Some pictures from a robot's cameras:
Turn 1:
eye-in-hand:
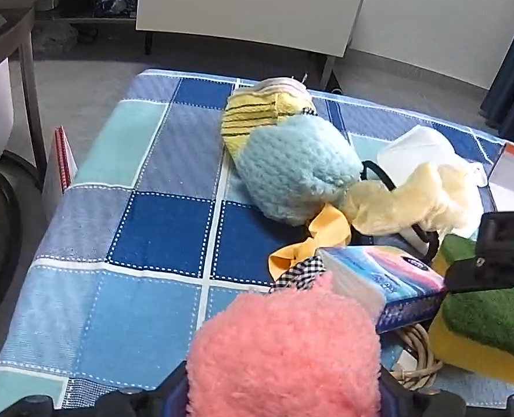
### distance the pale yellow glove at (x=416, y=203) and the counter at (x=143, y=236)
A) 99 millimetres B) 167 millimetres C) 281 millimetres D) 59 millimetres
B) 167 millimetres

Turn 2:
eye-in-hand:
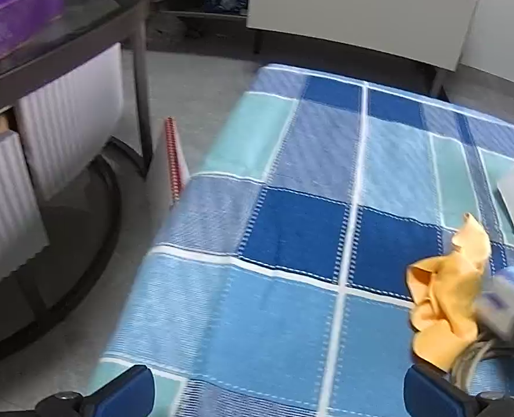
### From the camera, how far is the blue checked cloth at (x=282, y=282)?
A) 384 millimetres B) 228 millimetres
B) 228 millimetres

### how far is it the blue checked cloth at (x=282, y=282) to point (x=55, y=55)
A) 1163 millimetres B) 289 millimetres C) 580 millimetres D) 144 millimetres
B) 289 millimetres

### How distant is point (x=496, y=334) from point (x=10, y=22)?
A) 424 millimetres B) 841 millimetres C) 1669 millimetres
A) 424 millimetres

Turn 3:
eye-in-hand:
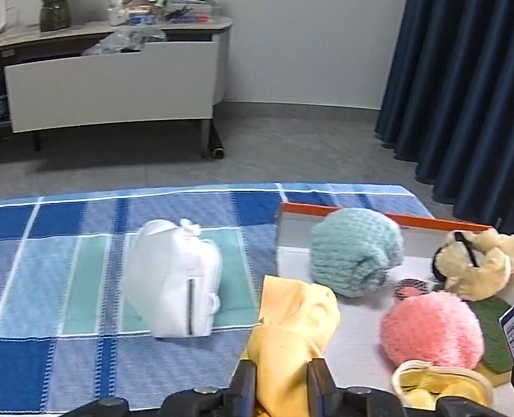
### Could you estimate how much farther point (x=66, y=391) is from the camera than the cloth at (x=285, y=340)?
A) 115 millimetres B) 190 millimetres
A) 115 millimetres

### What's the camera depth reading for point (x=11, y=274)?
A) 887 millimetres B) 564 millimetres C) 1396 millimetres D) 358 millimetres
D) 358 millimetres

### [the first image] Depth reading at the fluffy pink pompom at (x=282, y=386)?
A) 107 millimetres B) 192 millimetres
A) 107 millimetres

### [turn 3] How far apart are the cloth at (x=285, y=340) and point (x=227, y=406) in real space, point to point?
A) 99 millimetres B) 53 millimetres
B) 53 millimetres

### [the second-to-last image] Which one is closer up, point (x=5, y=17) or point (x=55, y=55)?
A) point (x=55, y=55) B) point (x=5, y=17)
B) point (x=5, y=17)

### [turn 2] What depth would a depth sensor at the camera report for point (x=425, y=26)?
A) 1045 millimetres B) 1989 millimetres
A) 1045 millimetres

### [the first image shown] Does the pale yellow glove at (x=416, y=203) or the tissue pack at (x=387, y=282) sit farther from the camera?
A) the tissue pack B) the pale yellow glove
B) the pale yellow glove

